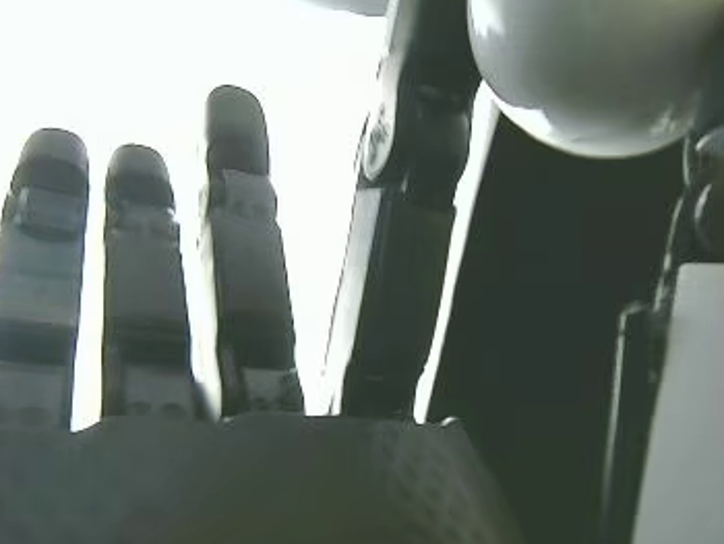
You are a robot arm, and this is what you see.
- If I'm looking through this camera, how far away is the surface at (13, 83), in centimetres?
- approximately 36.6 cm
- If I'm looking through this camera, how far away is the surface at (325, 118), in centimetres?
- approximately 48.3 cm
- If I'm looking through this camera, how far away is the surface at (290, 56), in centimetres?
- approximately 46.1 cm
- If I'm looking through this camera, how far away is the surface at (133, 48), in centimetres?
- approximately 40.1 cm
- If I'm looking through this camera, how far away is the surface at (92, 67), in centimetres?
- approximately 38.9 cm
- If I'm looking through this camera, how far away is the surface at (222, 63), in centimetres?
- approximately 43.4 cm
